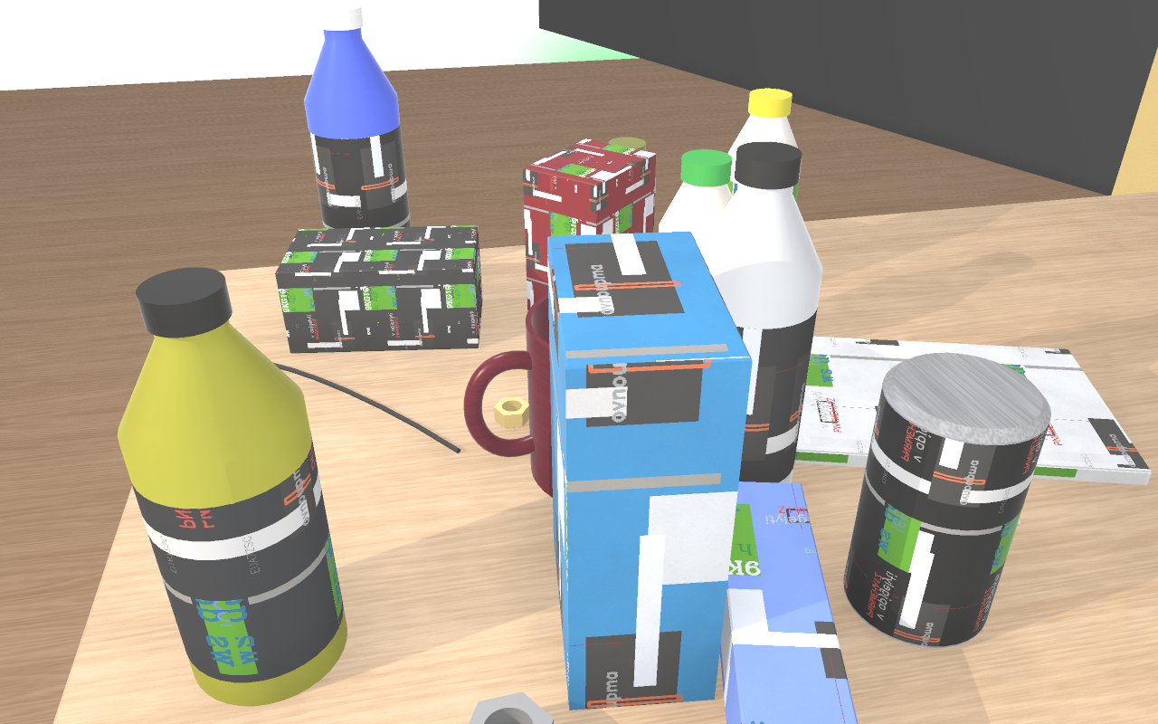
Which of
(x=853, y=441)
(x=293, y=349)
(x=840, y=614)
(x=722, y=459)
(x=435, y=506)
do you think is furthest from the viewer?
(x=293, y=349)

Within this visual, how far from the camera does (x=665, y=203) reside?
318.5 centimetres

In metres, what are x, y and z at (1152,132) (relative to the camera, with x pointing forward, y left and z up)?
(1.905, -1.186, 0.475)

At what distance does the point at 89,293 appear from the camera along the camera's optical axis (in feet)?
8.55

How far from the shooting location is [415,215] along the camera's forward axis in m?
3.09

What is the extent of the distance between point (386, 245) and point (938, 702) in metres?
0.45

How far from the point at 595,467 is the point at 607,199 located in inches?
13.10

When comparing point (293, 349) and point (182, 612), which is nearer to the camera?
point (182, 612)

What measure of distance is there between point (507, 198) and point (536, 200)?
2.63 metres

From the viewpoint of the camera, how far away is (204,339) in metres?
0.33

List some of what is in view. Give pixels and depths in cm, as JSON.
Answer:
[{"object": "box", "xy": [382, 289], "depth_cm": 62.3}, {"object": "nut", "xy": [511, 412], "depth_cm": 56.5}]

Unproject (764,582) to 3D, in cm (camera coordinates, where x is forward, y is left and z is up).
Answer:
(40.0, -8.1, -9.6)

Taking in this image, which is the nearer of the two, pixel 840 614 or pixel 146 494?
pixel 146 494

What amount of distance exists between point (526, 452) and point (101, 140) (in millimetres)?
3923

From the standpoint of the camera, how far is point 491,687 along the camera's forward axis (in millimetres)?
402

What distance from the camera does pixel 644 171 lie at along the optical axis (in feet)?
2.15

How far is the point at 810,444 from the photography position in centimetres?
53.8

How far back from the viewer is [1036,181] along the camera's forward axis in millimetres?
3360
